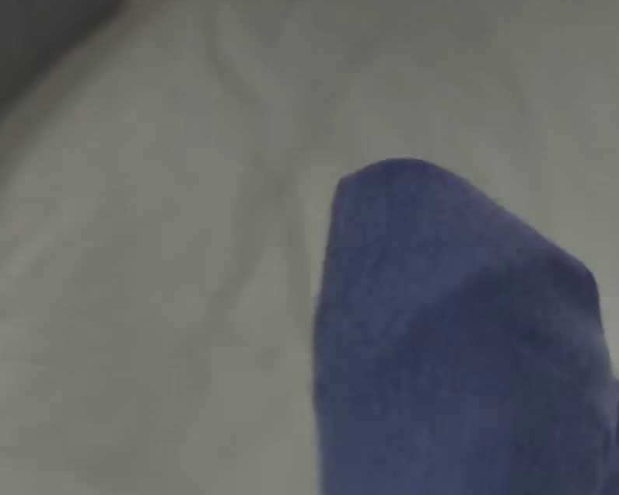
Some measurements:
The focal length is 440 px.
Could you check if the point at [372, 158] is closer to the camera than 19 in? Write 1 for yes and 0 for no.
1
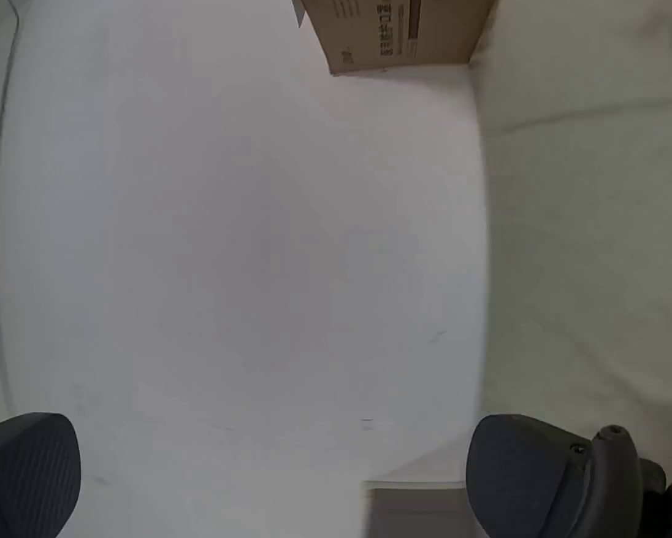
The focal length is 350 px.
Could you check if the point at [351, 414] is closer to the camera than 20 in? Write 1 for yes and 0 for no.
0
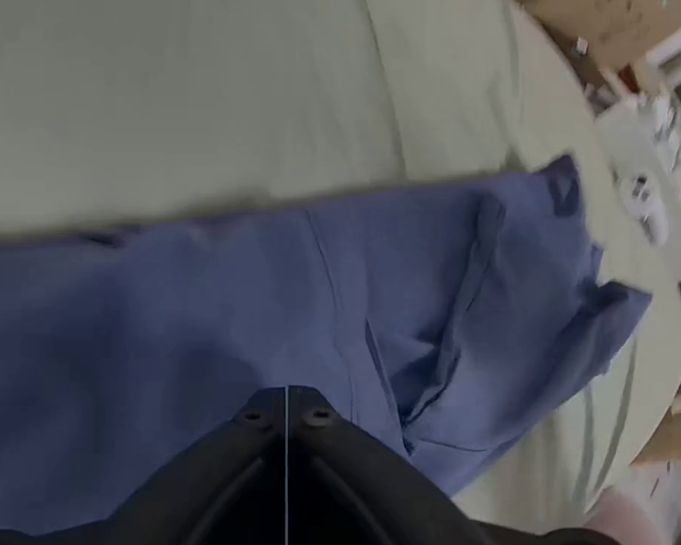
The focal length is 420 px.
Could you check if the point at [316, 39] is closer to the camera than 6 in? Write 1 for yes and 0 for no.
0
